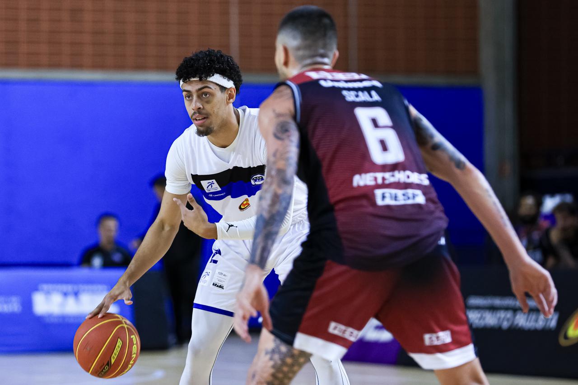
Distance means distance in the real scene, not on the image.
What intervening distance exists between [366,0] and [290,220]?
17121 millimetres

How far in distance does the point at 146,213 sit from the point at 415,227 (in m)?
18.4

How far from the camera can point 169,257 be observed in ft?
68.3

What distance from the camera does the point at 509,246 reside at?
6.03m

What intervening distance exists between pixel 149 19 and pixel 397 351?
963 cm

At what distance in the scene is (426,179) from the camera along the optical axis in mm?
6004

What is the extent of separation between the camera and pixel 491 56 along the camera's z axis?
25.9 m

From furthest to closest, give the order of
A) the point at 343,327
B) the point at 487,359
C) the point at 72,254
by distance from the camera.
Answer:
the point at 72,254
the point at 487,359
the point at 343,327

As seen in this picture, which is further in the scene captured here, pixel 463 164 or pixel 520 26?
pixel 520 26

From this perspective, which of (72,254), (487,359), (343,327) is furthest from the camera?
(72,254)

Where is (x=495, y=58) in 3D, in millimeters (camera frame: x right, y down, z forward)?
(3478, -2258, 25922)

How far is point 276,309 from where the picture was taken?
5.76 meters

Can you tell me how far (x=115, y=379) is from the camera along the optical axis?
15180mm

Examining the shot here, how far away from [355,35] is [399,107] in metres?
19.5

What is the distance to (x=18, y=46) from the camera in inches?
930

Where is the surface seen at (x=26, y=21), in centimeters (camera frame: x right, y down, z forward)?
(-403, -263, 2364)

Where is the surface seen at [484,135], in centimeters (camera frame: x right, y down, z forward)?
(328, -96, 2589)

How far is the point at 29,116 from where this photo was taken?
23391 millimetres

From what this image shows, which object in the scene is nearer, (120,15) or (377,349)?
(377,349)

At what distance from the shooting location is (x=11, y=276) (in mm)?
19109

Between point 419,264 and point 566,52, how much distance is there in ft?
70.3

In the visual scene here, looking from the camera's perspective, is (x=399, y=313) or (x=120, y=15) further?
(x=120, y=15)

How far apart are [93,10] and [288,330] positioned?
1885cm
